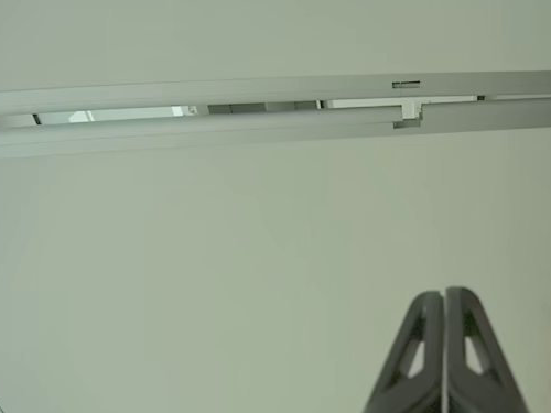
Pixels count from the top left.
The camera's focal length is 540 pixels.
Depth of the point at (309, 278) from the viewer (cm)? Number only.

85.4

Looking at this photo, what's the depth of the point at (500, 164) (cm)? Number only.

70.5

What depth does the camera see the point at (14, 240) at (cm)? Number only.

91.8

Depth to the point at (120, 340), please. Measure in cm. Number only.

98.1

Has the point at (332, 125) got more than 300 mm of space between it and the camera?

Yes

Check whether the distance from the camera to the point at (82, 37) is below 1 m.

Yes

